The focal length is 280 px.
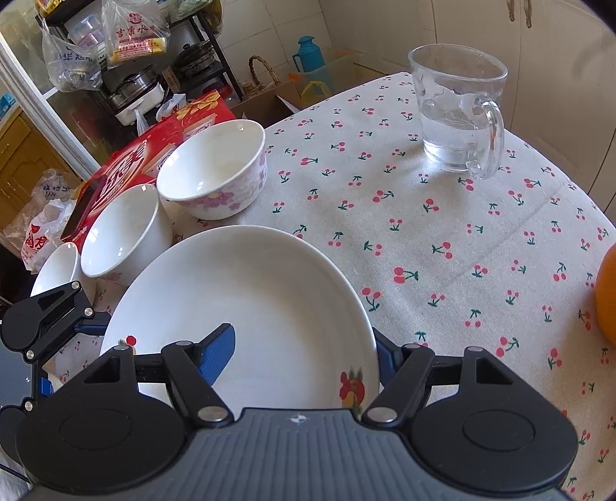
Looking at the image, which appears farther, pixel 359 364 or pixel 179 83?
pixel 179 83

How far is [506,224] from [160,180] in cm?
30.1

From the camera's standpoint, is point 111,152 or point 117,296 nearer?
point 117,296

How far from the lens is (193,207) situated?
22.6 centimetres

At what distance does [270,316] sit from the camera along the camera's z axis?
6.07 inches

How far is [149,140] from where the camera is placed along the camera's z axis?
1.684 feet

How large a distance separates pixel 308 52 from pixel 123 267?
4.952 feet

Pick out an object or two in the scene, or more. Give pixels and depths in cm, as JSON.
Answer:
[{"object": "red box", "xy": [126, 161], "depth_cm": 50.9}, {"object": "cherry-print tablecloth", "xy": [443, 230], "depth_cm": 19.5}, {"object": "small bowl", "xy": [57, 266], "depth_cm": 26.9}]

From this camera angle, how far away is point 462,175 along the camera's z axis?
0.702ft

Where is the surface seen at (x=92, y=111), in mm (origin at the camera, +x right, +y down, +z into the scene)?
(-982, -731, 960)

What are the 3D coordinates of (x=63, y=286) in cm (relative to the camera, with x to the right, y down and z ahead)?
(-18.9, 1.7, 17.4)

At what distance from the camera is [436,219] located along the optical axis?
20.1 centimetres

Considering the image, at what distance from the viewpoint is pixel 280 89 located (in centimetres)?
86.6

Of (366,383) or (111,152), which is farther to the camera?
(111,152)

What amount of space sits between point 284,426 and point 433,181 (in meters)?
0.230

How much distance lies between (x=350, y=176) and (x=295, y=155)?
0.231 feet

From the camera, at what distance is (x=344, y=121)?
11.62 inches

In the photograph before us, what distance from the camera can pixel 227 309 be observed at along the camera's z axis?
166 mm
